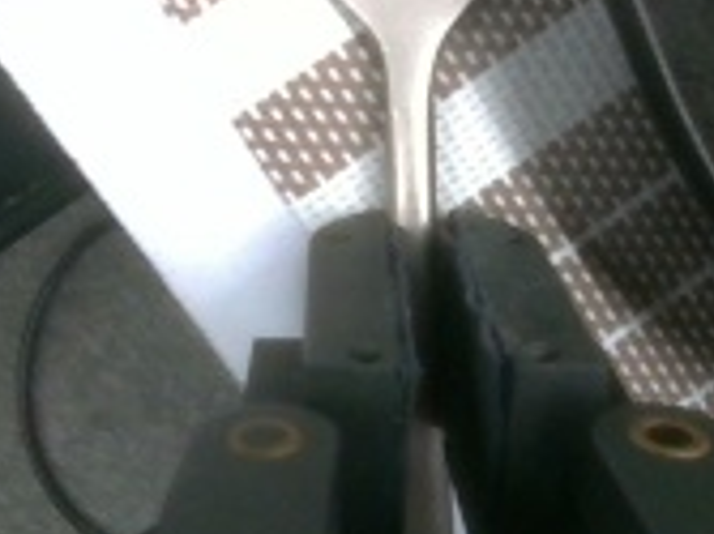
In the comparison between pixel column 23, row 87 and pixel column 121, row 514, the closer to the camera is pixel column 23, row 87.
Of pixel column 280, row 497 and pixel column 224, row 57, the one in front from the camera's view is pixel column 280, row 497.
Pixel column 224, row 57 and pixel column 23, row 87 are 2.1 centimeters apart.
The segment joining pixel column 681, row 506 and pixel column 280, row 262 has a length of 5.5 centimeters.
Of pixel column 280, row 262 and pixel column 339, row 412, the one sitting further away is pixel column 280, row 262.
The depth at pixel column 681, row 506 is 6.2 centimeters.
The distance of pixel column 280, row 497 from pixel column 339, row 412 is about 1.1 centimeters.
